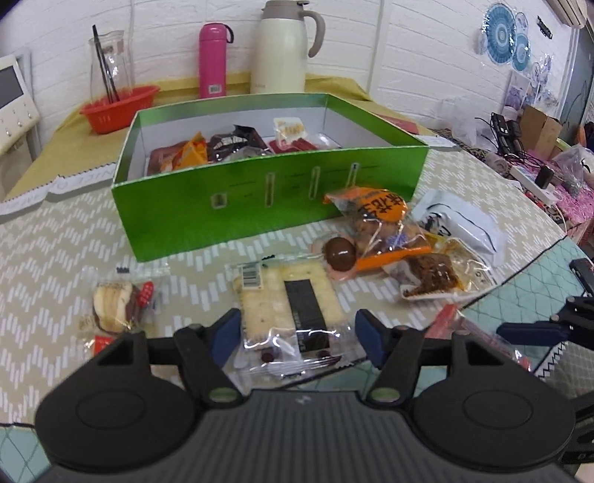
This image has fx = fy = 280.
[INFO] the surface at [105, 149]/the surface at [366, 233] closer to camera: surface at [366, 233]
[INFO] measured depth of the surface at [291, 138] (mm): 285
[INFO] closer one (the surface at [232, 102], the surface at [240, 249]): surface at [240, 249]
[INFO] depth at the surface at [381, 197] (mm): 203
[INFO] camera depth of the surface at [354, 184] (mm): 232
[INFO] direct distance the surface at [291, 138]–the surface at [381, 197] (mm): 136
